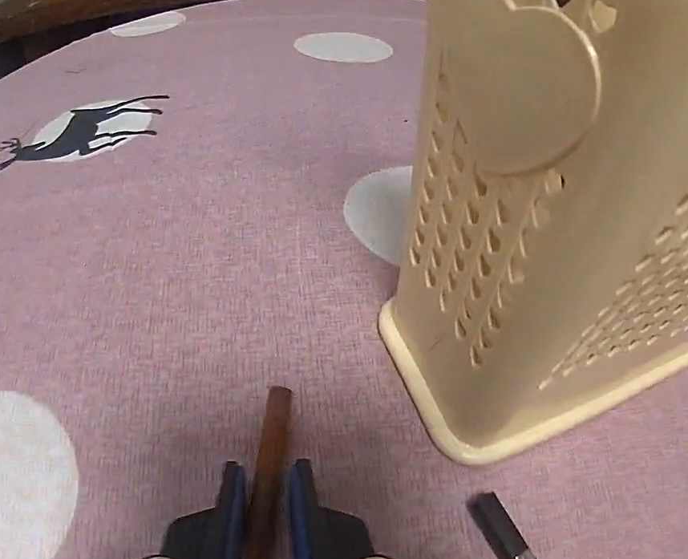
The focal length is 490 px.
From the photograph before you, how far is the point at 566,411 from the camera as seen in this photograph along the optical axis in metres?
0.14

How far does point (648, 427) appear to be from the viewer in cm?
14.5

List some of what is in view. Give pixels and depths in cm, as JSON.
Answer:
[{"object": "cream perforated utensil holder", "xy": [572, 135], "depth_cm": 6.6}, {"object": "brown chopstick", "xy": [271, 447], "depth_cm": 12.7}]

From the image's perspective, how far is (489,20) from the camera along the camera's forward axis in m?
0.07

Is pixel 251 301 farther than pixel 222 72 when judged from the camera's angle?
No

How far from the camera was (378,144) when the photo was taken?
241 mm

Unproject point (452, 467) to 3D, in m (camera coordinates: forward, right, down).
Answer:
(0.131, 0.032, 0.052)

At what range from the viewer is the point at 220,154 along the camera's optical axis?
22.6 cm

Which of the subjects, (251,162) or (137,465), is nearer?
(137,465)

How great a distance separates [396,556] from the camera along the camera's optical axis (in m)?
0.11

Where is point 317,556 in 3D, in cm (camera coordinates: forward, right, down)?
(8.0, -0.4, 5.0)

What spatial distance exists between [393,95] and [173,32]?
203mm

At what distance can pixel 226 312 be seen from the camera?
0.16 metres

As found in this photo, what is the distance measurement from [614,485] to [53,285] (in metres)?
0.21

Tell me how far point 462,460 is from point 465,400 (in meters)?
0.02

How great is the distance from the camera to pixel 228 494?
0.320 ft

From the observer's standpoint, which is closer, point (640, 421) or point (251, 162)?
point (640, 421)

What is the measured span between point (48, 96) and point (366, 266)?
25.8cm
